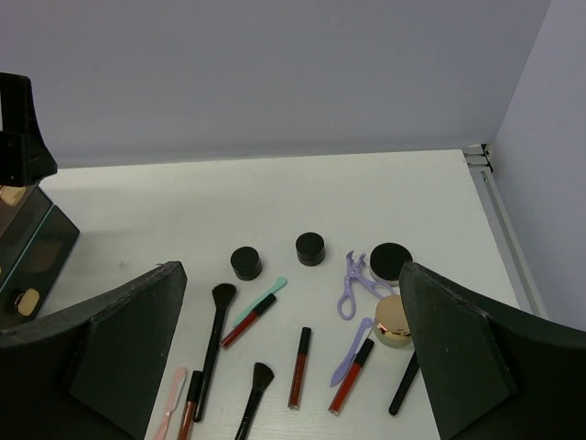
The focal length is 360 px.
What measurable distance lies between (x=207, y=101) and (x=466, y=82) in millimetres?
468

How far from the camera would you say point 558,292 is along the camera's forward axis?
20.42 inches

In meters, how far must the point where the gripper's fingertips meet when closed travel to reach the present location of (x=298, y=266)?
0.43

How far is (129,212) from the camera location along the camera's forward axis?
2.282 feet

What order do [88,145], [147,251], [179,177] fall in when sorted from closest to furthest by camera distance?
[147,251], [179,177], [88,145]

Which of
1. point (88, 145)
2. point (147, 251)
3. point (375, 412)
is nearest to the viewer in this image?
point (375, 412)

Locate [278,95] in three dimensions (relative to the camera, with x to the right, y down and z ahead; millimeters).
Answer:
(-20, -228, 668)

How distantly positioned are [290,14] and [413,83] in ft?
0.80

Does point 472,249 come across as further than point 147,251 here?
No

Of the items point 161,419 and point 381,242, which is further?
point 381,242

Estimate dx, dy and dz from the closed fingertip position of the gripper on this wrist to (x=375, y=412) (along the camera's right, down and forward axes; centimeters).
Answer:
(10.4, 21.2, 28.3)

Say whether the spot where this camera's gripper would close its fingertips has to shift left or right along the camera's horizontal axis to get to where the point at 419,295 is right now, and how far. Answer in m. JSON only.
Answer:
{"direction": "right", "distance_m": 0.045}

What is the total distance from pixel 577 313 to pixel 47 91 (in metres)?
0.96

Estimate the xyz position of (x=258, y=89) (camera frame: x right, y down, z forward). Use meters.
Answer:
(-0.057, -0.236, 0.658)

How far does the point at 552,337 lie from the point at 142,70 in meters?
0.72

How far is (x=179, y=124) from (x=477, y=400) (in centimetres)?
74.0

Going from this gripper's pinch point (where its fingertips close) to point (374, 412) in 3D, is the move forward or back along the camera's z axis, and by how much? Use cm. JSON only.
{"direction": "forward", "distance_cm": 28.3}

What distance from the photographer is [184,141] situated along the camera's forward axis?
76.9 centimetres

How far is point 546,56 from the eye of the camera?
533 mm

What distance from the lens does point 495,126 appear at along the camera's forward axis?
0.69m

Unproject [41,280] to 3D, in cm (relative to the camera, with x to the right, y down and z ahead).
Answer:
(-40.2, 9.9, 57.8)

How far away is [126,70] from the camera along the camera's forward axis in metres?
0.64

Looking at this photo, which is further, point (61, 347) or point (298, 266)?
point (298, 266)

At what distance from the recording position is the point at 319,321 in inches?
20.20

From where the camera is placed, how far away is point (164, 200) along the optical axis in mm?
705

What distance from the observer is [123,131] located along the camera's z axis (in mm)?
759

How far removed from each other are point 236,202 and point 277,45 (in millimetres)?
281
